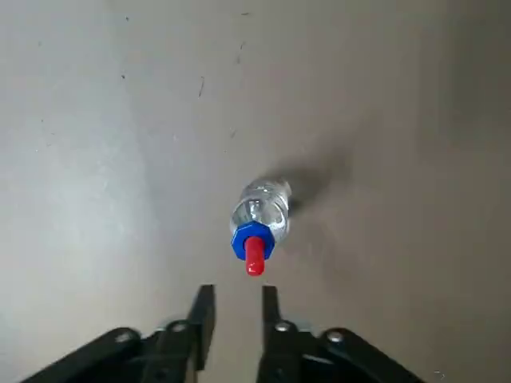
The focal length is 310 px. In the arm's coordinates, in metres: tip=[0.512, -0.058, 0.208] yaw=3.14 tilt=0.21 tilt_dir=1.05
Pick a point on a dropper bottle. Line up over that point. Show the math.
Dropper bottle: pixel (261, 214)
Spot straight below the gripper: (262, 210)
Gap right in the picture ≈ -0.001 m
Gap up in the picture ≈ -0.004 m
Picture right, in the arm's axes = (cos(yaw), sin(yaw)) = (cos(3.14), sin(3.14)) = (-1.000, 0.002)
Picture up, in the arm's axes = (-sin(yaw), cos(yaw)) = (-0.002, -1.000)
Move = gap right × picture right + gap up × picture up = -0.001 × (-1.000, 0.002) + (-0.004) × (-0.002, -1.000) = (0.001, 0.004) m
Target = tip + move = (0.512, -0.058) + (0.001, 0.004) = (0.513, -0.054) m
Distance to move = √(0.001² + 0.004²) = 0.004 m
Lined up before the move (within 0.02 m)? 0.004 < 0.02, so yes
